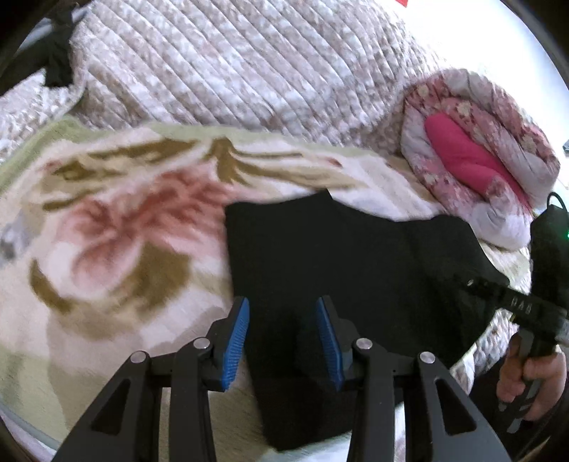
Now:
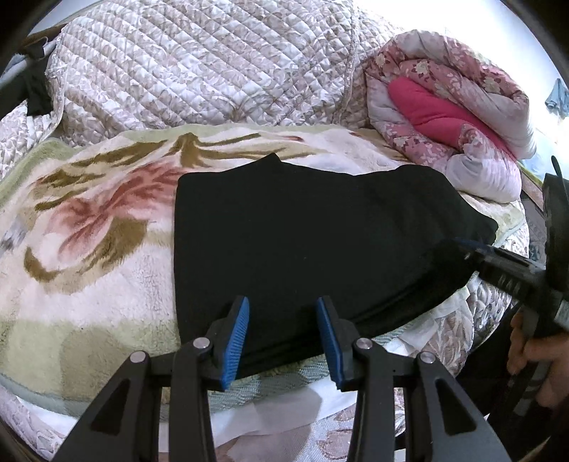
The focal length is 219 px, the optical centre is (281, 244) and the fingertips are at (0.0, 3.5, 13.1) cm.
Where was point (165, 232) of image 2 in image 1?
[215, 277]
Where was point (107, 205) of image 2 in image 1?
[132, 218]
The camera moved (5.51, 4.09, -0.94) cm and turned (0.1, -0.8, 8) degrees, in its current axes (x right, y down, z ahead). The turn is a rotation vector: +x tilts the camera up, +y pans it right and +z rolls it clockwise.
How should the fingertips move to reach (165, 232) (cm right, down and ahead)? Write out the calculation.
Match in image 1: (215, 277)
Lens distortion: too large to triangulate
Depth ≈ 16.7 cm
Right of the camera ≈ -9.7 cm
Down from the camera ≈ -1.0 cm
Offset = (right, down, depth) - fingertips = (-9.7, -1.0, 16.7) - (0.0, 3.5, 13.1) = (-9.7, -4.5, 3.6) cm
Between the fingers? no
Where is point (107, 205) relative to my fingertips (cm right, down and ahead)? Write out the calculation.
Match in image 1: (132, 218)
Lens distortion: too large to triangulate
Depth ≈ 19.3 cm
Right of the camera ≈ -20.2 cm
Down from the camera ≈ -4.5 cm
Offset = (right, down, depth) - fingertips = (-20.2, -4.5, 19.3) - (0.0, 3.5, 13.1) = (-20.2, -8.0, 6.2) cm
Between the fingers? no
